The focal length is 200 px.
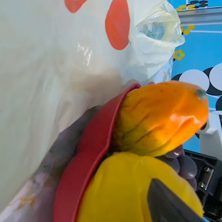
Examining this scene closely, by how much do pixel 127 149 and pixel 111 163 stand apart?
0.078 ft

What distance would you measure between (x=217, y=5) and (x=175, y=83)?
57.6cm

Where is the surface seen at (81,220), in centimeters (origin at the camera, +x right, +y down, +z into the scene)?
(-2.1, 6.4, 13.7)

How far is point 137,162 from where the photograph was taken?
0.469ft

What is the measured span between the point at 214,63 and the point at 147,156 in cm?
60.3

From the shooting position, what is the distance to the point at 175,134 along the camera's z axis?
0.494 feet

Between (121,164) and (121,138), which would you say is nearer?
(121,164)

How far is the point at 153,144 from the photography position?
6.06 inches

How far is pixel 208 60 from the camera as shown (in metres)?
0.670

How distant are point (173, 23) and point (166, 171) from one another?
0.222 meters

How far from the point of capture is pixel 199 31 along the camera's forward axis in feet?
2.204

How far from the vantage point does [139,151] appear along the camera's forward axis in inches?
6.27

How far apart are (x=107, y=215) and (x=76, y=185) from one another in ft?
0.095

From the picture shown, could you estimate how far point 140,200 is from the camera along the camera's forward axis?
5.07 inches

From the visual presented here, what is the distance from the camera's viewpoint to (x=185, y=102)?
14.5 cm

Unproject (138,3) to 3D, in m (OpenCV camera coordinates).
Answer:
(0.025, -0.097, 0.191)

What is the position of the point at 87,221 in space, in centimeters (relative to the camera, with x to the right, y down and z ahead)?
(-1.6, 6.3, 13.4)

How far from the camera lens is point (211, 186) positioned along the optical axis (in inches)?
12.12

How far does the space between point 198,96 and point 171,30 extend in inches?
7.12
